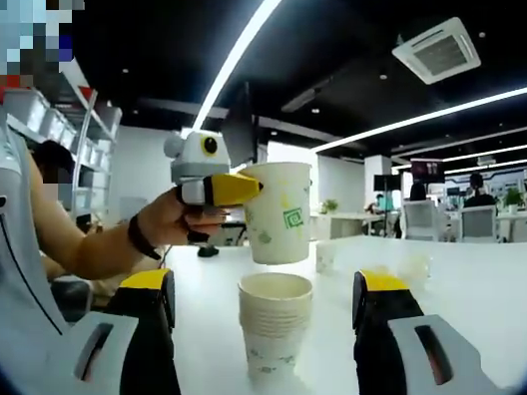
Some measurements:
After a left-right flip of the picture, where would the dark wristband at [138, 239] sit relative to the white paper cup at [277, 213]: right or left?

Right.

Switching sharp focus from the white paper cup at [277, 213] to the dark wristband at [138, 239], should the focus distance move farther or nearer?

Farther.

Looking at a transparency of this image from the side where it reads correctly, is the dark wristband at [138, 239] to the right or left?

Left.

